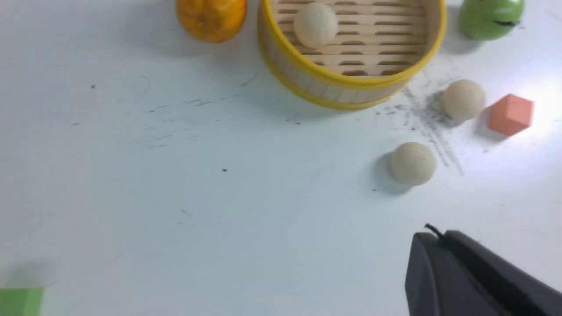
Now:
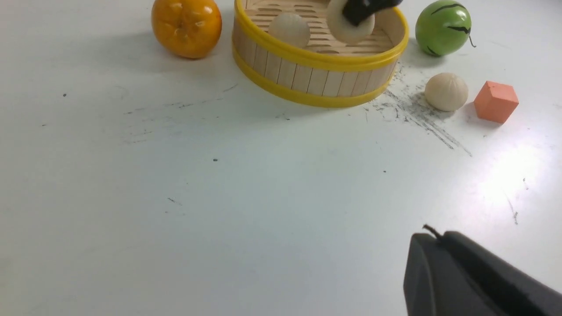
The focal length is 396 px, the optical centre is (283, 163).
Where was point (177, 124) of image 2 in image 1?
[196, 126]
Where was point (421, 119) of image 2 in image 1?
[428, 128]
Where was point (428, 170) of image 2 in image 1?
[417, 189]
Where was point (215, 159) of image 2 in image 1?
[225, 170]
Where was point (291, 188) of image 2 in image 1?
[289, 202]
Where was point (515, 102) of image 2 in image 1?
[526, 125]
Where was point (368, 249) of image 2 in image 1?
[342, 267]
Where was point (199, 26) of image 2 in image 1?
[221, 23]
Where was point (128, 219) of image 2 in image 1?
[154, 226]
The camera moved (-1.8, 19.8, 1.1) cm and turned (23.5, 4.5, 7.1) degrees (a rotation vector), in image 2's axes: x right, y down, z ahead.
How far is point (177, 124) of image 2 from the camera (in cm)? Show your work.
Same point in image 1: (196, 126)
Lens distortion: small
Corrected for the turn = (196, 126) rotated by (-23.5, -4.5, -7.1) degrees = (163, 308)
Shift in y = 308 − 124 = 184 px
Pixels from centre = 308 − 163 = 145 px
Depth = (focal length × move down − pixels from centre × move ahead) / shift = (396 × 19.8 − 145 × 1.1) / 184 = (7840.8 − 159.5) / 184 = 7681.3 / 184 = 41.7 cm
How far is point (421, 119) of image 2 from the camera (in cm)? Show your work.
Same point in image 1: (428, 128)
Lens distortion: small
Corrected for the turn = (428, 128) rotated by (-23.5, -4.5, -7.1) degrees = (403, 277)
Shift in y = 277 − 119 = 158 px
Pixels from centre = 277 − 163 = 114 px
Depth = (focal length × move down − pixels from centre × move ahead) / shift = (396 × 19.8 − 114 × 1.1) / 158 = (7840.8 − 125.4) / 158 = 7715.4 / 158 = 48.8 cm
